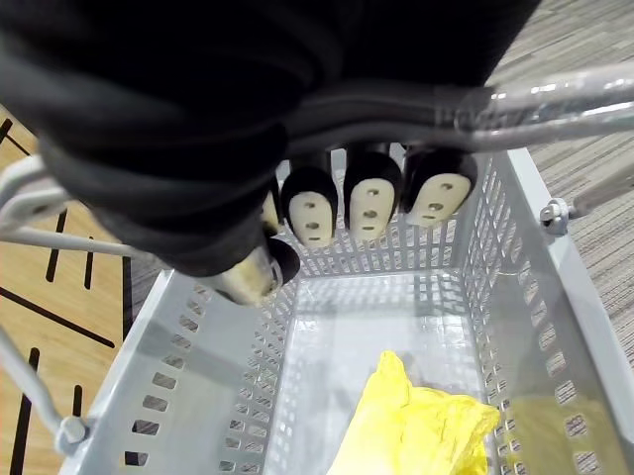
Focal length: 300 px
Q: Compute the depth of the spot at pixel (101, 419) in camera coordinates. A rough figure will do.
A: 0.17 metres or so.
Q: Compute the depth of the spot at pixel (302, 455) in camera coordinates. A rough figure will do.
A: 0.32 metres or so.
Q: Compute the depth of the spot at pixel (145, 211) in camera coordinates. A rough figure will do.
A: 0.07 metres or so.
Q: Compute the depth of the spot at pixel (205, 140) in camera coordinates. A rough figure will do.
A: 0.06 metres or so.
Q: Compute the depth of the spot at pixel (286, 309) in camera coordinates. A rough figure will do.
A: 0.39 metres or so.
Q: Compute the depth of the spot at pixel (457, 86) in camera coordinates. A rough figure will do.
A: 0.08 metres or so.
